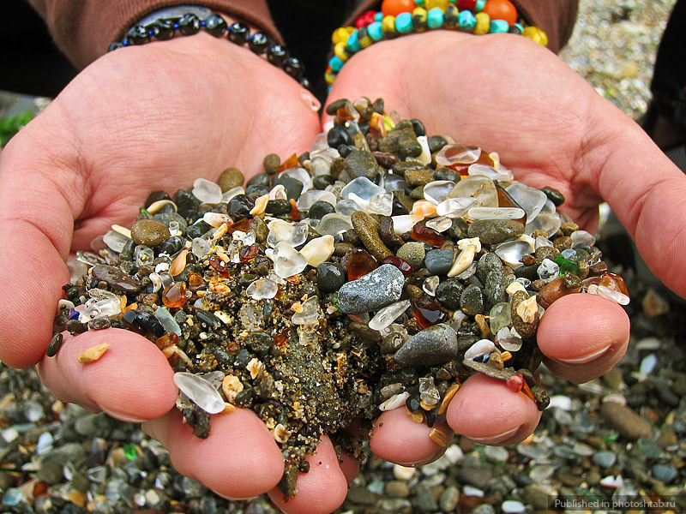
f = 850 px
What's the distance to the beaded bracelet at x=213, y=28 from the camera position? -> 30.3 cm
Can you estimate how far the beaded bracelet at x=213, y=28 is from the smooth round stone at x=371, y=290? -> 13.9 cm
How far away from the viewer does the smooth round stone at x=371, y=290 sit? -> 21.0 cm
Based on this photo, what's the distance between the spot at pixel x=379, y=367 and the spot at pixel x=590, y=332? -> 5.4 cm
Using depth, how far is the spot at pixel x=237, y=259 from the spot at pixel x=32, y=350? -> 5.4 cm
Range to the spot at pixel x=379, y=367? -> 21.8 cm
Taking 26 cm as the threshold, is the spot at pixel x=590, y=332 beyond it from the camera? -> No
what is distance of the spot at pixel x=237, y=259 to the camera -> 22.1 cm
